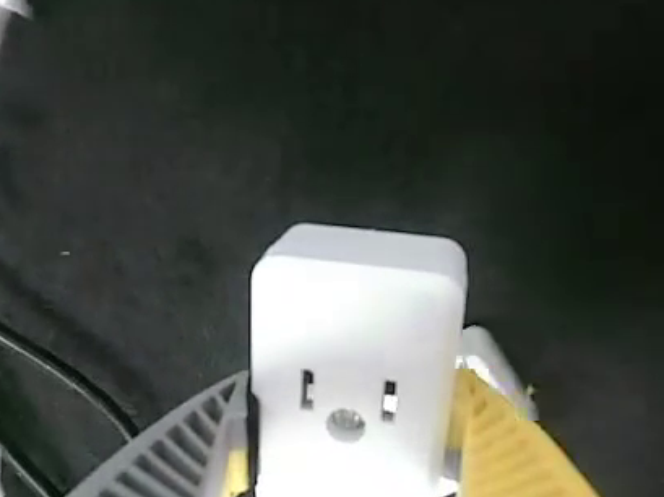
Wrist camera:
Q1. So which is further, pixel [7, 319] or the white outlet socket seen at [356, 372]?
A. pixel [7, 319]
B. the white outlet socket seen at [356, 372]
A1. A

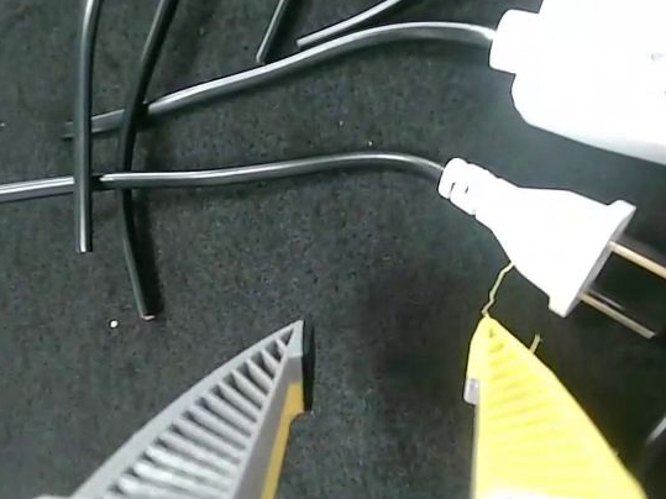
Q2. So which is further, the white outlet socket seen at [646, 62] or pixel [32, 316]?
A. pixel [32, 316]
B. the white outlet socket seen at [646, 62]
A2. A

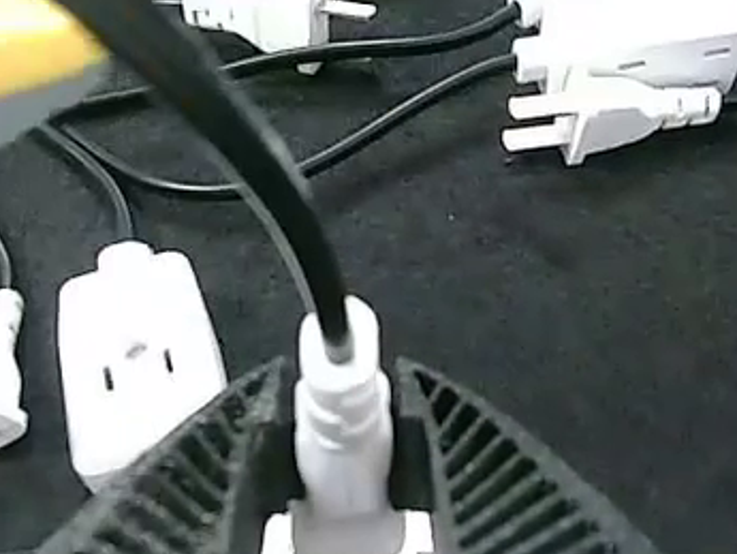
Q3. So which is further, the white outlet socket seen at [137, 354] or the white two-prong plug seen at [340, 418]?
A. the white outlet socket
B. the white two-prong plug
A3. A

